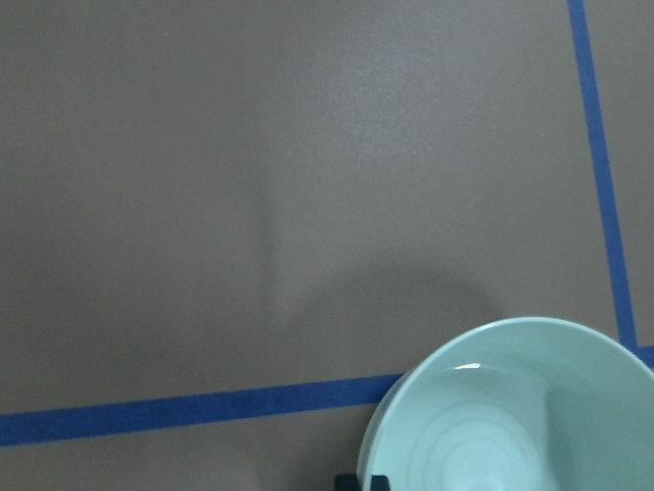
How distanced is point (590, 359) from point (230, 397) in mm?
131

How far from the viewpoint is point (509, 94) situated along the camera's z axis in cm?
22.0

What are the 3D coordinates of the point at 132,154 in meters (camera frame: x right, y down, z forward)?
(-0.071, -0.034, 0.173)

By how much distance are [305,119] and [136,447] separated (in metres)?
0.135

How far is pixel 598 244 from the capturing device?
0.723 feet

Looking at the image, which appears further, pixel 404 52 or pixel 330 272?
pixel 404 52

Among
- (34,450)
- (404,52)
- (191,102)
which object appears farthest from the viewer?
(404,52)

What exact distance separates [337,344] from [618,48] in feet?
0.691

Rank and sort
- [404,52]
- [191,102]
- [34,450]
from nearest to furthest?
1. [34,450]
2. [191,102]
3. [404,52]

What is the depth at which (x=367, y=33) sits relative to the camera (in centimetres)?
20.8

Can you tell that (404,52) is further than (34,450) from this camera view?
Yes

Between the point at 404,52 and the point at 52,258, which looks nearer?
the point at 52,258

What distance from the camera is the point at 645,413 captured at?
0.551 ft

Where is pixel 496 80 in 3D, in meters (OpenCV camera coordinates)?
(0.078, -0.078, 0.219)

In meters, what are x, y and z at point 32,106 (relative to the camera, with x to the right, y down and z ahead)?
(-0.104, -0.050, 0.167)

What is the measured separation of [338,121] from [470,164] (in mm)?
61

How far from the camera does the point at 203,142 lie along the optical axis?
0.590 feet

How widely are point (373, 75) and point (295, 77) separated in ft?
0.113

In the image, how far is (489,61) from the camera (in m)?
0.220

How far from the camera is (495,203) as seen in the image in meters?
0.209

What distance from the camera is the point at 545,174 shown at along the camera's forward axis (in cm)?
21.8

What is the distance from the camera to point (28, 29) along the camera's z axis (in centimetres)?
17.2

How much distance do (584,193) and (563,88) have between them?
5.2 cm
